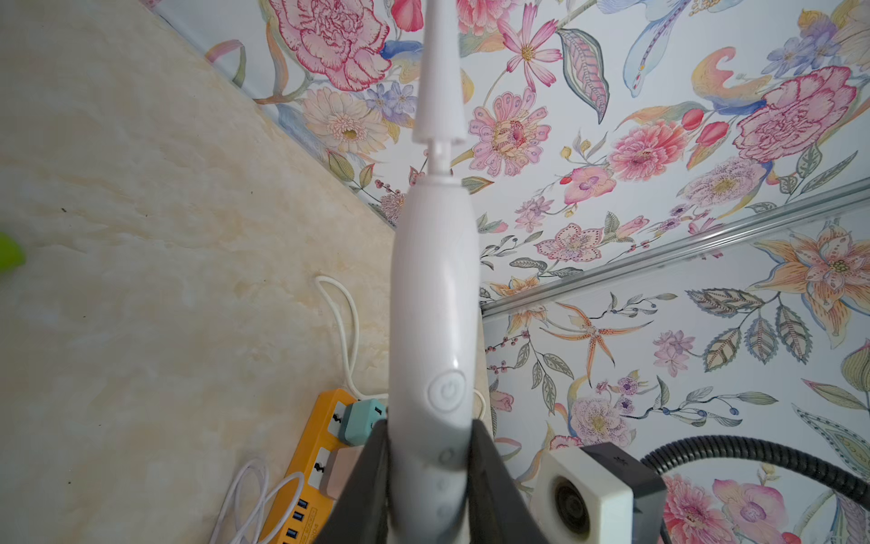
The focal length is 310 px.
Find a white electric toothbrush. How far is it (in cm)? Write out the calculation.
Position in the image: (418, 369)
Opposite edges: (391, 270), (478, 272)
Span in pixels = √((478 − 391)² + (272 − 270)²) = 87 px
True span ≈ 2.0 cm
Depth = focal length × true span / span in pixels = 310 × 2.0 / 87 = 7.1 cm
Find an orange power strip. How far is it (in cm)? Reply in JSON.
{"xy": [318, 443], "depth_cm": 33.5}
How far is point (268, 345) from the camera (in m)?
0.35
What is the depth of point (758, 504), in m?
0.51
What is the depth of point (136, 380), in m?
0.25
